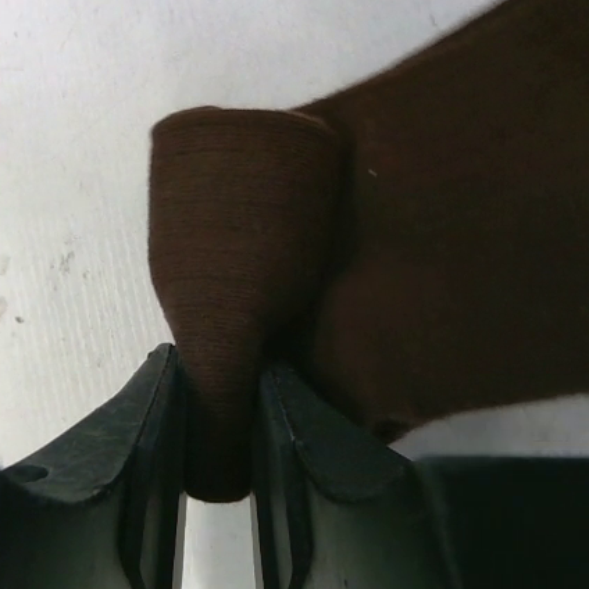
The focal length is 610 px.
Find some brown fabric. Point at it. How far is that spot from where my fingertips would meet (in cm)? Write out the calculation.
Where the fingertips would meet: at (217, 358), depth ≈ 14.9 cm
Brown fabric: at (523, 229), depth ≈ 12.5 cm
Forward = object depth - fingertip depth = 12.5 - 14.9 = -2.4 cm
Right of the fingertips ≈ 6.4 cm
Down from the fingertips ≈ -2.9 cm
Straight-line distance = √(forward² + right² + down²) = √((-2.4)² + 6.4² + (-2.9)²) = 7.4 cm
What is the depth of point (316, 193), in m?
0.136
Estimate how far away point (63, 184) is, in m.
0.193
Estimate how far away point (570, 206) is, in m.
0.120
